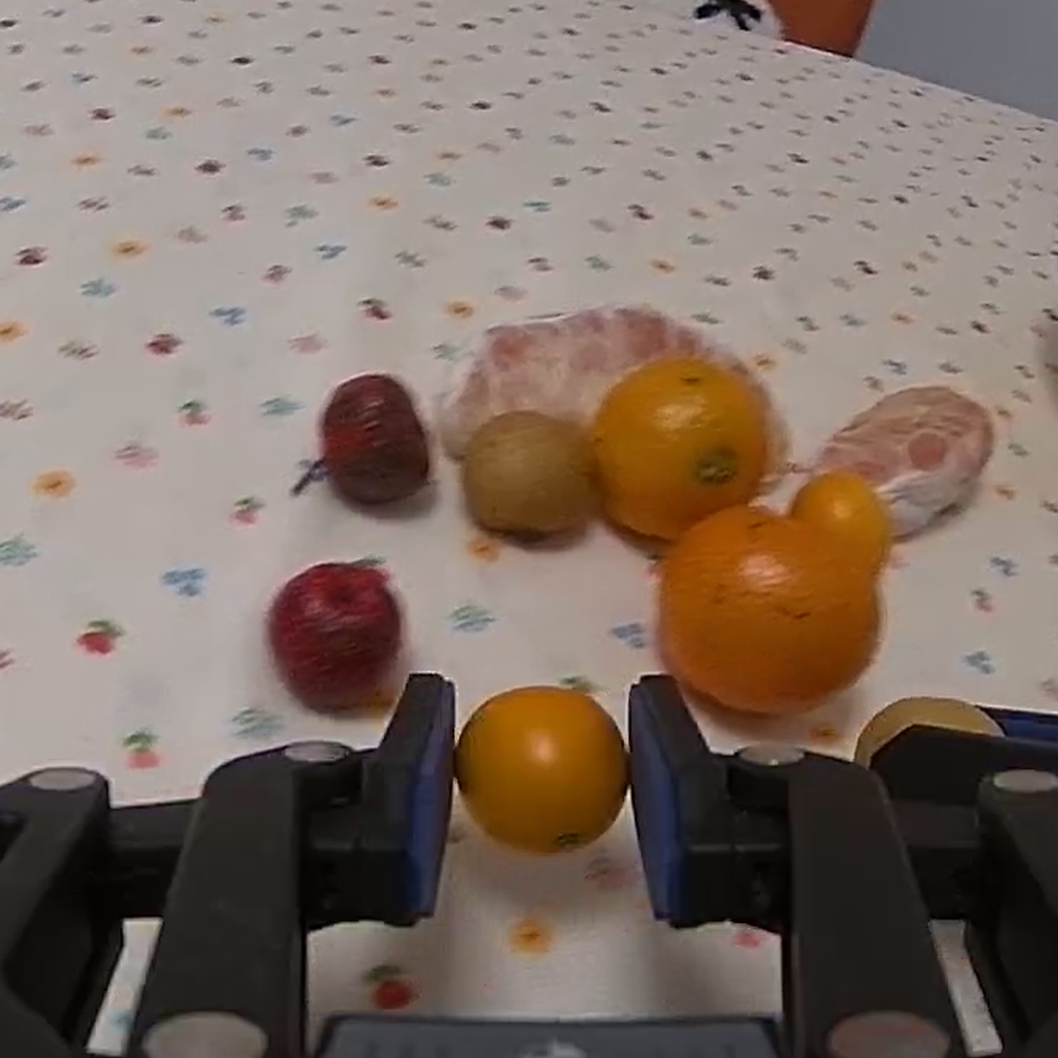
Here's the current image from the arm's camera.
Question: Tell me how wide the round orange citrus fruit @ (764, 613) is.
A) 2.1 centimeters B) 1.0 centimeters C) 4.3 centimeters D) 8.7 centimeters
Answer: C) 4.3 centimeters

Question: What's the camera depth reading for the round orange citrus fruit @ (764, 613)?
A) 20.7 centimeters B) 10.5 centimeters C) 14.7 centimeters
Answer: A) 20.7 centimeters

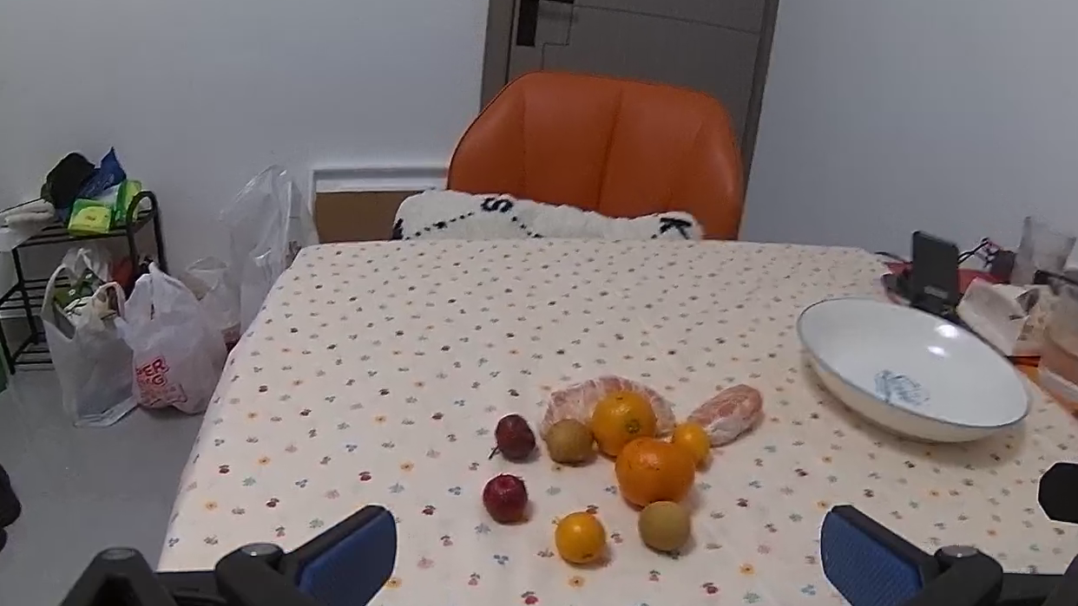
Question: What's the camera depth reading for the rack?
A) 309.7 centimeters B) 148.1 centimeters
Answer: B) 148.1 centimeters

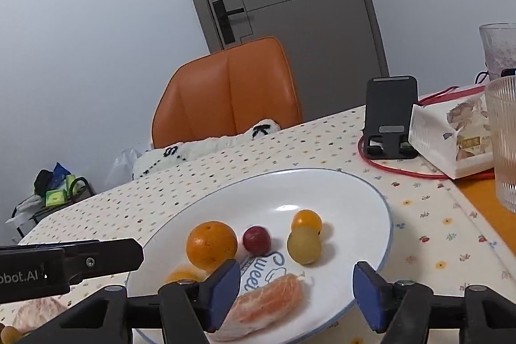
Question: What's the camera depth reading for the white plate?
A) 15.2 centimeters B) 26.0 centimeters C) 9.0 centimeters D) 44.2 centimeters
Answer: B) 26.0 centimeters

